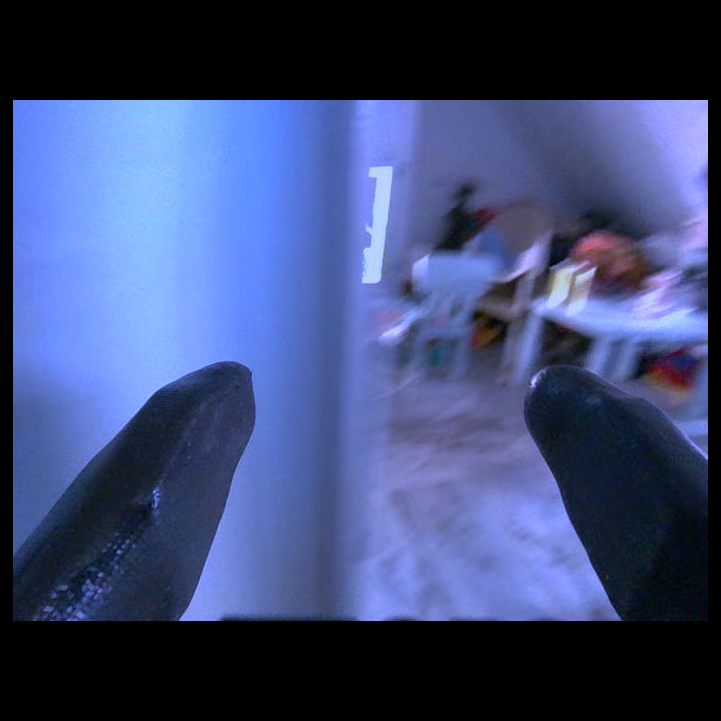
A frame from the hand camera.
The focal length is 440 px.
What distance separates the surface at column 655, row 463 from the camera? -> 6.5 cm
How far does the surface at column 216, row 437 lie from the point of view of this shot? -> 7.9 cm
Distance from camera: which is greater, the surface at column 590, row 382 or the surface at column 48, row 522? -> the surface at column 590, row 382
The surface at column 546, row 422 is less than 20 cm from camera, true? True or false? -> true
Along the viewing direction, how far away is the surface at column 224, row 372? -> 9.0 cm
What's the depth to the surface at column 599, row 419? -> 7.7 cm
